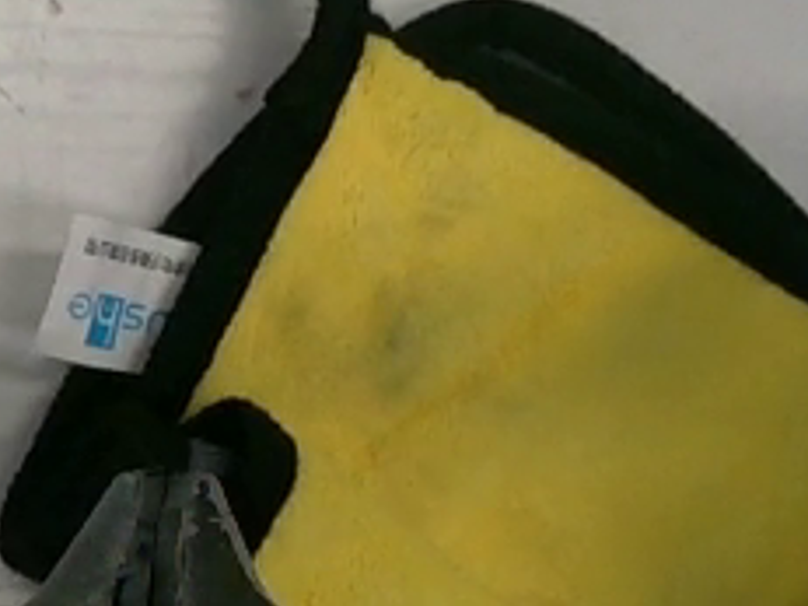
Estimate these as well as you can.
depth reading for the white label - 20.1 centimeters
width of the white label - 1.7 centimeters
